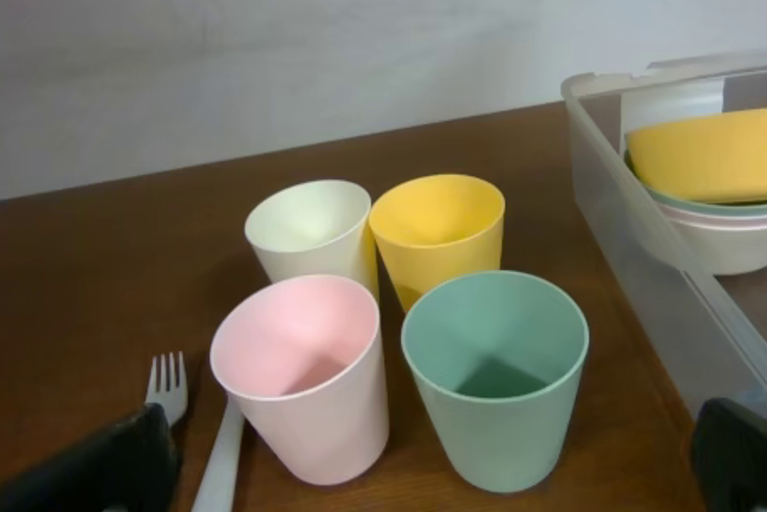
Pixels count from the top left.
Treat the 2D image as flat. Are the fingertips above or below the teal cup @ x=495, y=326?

In the 2D image, the fingertips are below the teal cup @ x=495, y=326.

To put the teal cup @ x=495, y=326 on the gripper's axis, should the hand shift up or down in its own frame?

In the gripper frame, pointing straight at the teal cup @ x=495, y=326 requires the gripper to move down.

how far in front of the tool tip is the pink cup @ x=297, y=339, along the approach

Still 16.0 centimetres.

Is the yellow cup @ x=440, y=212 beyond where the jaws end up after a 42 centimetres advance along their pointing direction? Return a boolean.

false

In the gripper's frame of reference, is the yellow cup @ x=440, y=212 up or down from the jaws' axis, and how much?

The TCP, moving up or down in the gripper frame to center on the yellow cup @ x=440, y=212, needs to go 6.5 centimetres down.

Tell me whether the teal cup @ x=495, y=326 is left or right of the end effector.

I'm going with right.

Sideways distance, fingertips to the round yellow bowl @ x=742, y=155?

For the round yellow bowl @ x=742, y=155: 16.8 centimetres to the right.

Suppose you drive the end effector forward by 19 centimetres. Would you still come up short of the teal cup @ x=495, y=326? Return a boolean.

false

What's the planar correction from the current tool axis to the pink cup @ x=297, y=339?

Aligning the claw with the pink cup @ x=297, y=339 in gripper coordinates takes 7.3 centimetres to the left and 10.0 centimetres down.

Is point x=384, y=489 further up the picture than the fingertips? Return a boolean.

False.

